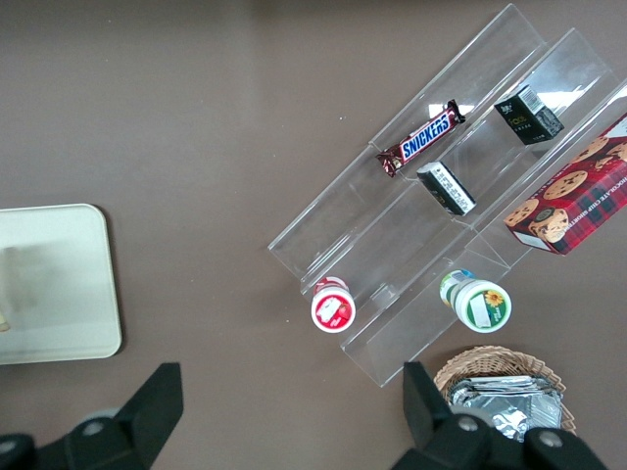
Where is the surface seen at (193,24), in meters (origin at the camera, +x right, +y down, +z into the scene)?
(-0.190, -0.313, 0.591)

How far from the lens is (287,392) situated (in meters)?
0.65

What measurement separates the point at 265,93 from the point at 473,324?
1.454 ft

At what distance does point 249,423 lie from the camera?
65.6cm

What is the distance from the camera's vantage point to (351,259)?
62.2 cm

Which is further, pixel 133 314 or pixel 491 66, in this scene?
pixel 133 314

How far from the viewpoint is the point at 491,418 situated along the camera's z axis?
1.849 ft

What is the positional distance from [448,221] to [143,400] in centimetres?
56.4

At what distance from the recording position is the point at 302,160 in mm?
613

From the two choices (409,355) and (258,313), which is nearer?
(409,355)

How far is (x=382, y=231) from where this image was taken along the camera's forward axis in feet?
2.03

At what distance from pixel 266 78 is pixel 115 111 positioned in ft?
0.80

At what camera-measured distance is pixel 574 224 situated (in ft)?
1.23

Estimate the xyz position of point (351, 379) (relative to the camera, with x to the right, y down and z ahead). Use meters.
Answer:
(0.053, 0.245, 0.647)

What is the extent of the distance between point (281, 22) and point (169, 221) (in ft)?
1.16

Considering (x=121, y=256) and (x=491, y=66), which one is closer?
(x=491, y=66)

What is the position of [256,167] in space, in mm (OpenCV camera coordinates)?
(-100, -102, 615)

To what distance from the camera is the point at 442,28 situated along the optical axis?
1.935 ft

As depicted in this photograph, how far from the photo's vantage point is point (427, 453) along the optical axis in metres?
0.09

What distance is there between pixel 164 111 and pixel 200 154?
85 mm

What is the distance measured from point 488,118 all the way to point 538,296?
0.29 metres

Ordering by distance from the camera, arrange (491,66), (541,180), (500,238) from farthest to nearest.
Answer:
(491,66) → (500,238) → (541,180)

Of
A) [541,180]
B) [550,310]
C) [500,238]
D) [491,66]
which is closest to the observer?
[541,180]
